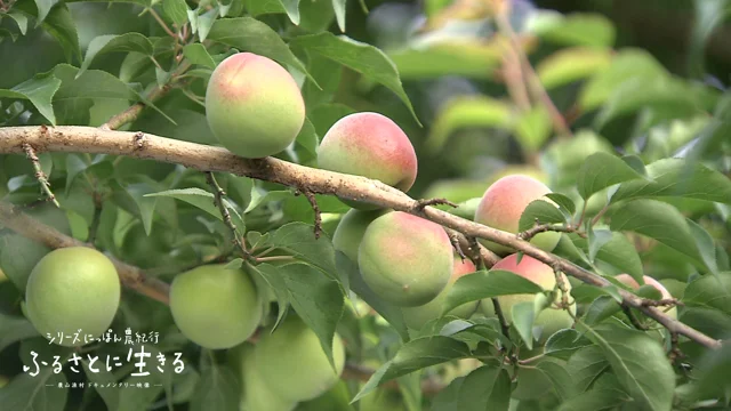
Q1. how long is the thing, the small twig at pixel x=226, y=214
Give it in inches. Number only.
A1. 1.5

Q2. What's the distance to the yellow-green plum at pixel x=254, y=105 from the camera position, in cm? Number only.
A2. 50.1

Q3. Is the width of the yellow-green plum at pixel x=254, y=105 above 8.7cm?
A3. no

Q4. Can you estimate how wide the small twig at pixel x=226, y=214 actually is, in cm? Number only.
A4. 0.3

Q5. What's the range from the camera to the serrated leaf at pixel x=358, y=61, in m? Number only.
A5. 0.566

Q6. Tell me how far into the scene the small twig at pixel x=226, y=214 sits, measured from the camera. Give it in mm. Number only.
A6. 527

